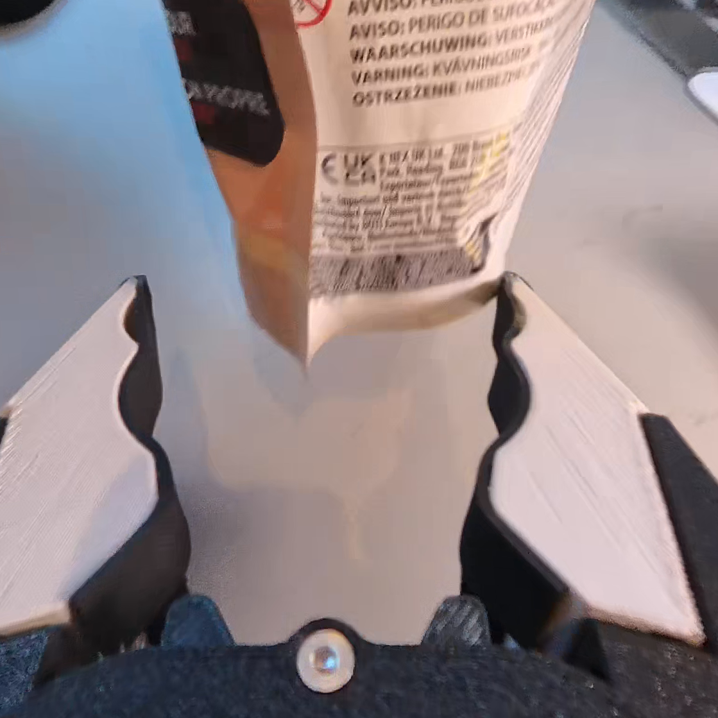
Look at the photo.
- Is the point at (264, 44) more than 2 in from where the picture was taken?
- Yes.
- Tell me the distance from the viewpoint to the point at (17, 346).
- 7.5 in.
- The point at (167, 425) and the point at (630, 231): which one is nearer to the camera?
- The point at (167, 425).
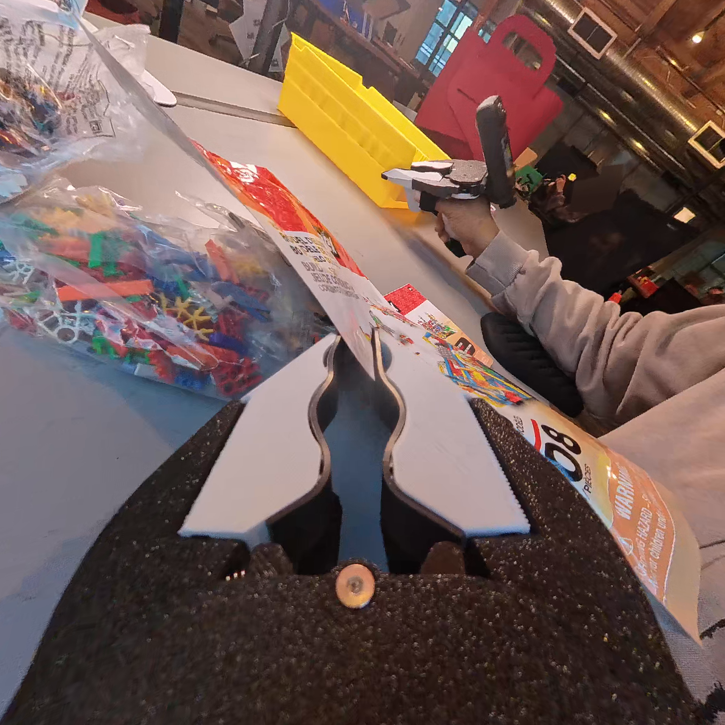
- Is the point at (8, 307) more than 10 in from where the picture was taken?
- No.
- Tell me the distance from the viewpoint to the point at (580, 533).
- 2.5 in.
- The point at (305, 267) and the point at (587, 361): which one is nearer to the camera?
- The point at (305, 267).
